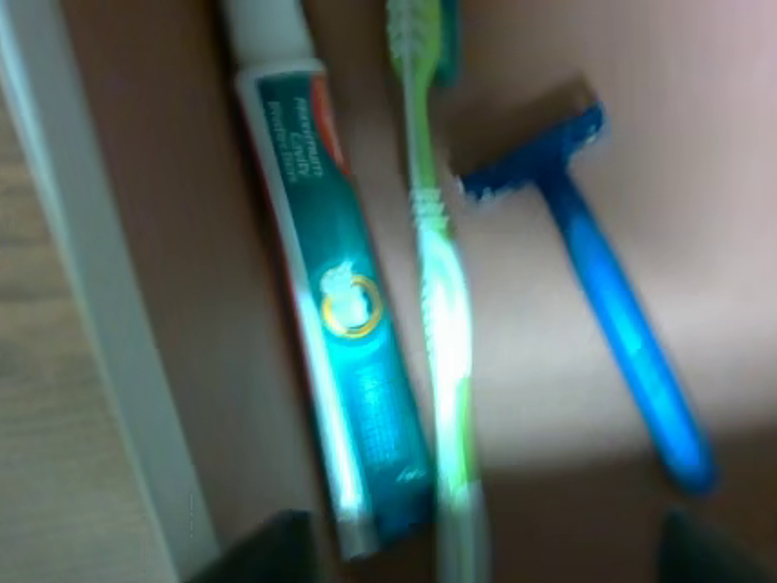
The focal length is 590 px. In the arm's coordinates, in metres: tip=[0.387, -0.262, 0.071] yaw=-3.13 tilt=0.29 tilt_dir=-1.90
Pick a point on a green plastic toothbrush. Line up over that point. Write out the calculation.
Green plastic toothbrush: pixel (456, 427)
Spot straight below the gripper: (442, 406)
Gap right in the image ≈ 0.004 m
Gap up in the image ≈ -0.006 m
Image right, in the arm's axes = (cos(yaw), sin(yaw)) = (cos(-3.13), sin(-3.13)) = (-1.000, -0.012)
Image up, in the arm's axes = (-sin(yaw), cos(yaw)) = (0.012, -1.000)
Move = gap right × image right + gap up × image up = 0.004 × (-1.000, -0.012) + (-0.006) × (0.012, -1.000) = (-0.004, 0.006) m
Target = tip + move = (0.387, -0.262) + (-0.004, 0.006) = (0.383, -0.256) m
Distance to move = √((-0.004)² + 0.006²) = 0.007 m
Lined up already (within 0.02 m)? 0.007 < 0.02, so yes
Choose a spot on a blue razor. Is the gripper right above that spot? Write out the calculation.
Blue razor: pixel (532, 164)
Spot straight below the gripper: (442, 406)
Gap right in the image ≈ 0.025 m
Gap up in the image ≈ 0.066 m
Image right, in the arm's axes = (cos(yaw), sin(yaw)) = (cos(-3.13), sin(-3.13)) = (-1.000, -0.012)
Image up, in the arm's axes = (-sin(yaw), cos(yaw)) = (0.012, -1.000)
Move = gap right × image right + gap up × image up = 0.025 × (-1.000, -0.012) + 0.066 × (0.012, -1.000) = (-0.024, -0.066) m
Target = tip + move = (0.387, -0.262) + (-0.024, -0.066) = (0.363, -0.328) m
Distance to move = √((-0.024)² + (-0.066)²) = 0.070 m
Lined up (within 0.02 m)? 0.070 ≥ 0.02, so no
